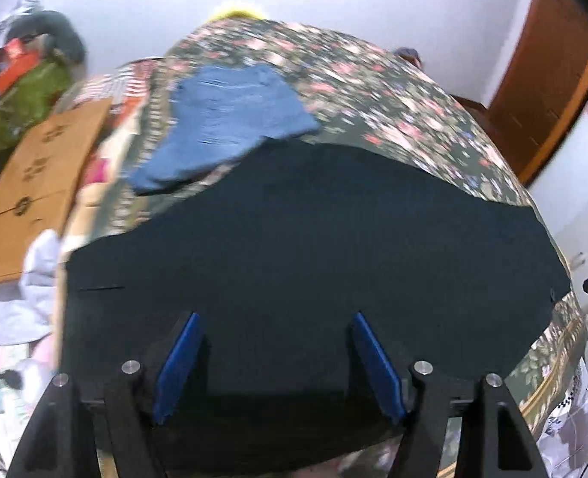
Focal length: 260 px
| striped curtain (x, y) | not in frame |
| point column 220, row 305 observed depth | 16.0 centimetres |
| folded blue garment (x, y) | column 229, row 117 |
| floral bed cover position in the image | column 383, row 112 |
